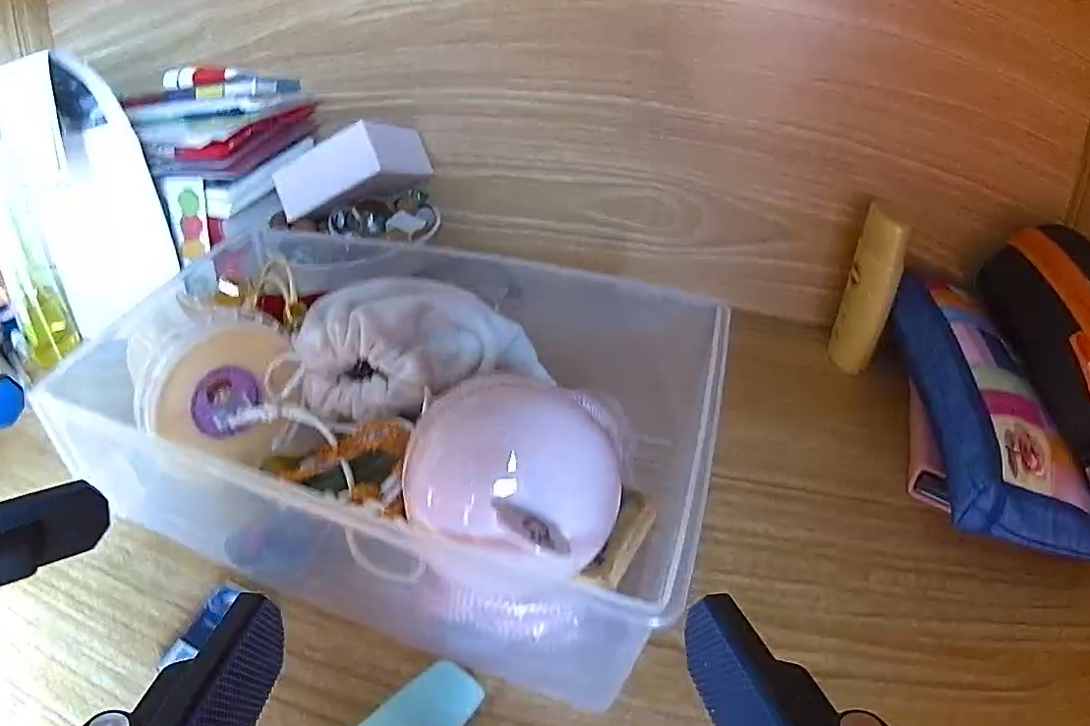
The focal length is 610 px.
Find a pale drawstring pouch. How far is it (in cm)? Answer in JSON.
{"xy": [393, 355], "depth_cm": 20.2}
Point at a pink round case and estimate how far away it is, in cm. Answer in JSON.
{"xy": [511, 473], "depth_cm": 15.7}
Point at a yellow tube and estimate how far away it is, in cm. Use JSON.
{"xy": [870, 296], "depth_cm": 28.4}
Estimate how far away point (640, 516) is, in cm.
20.0
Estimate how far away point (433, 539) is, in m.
0.15
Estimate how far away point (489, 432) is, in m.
0.16
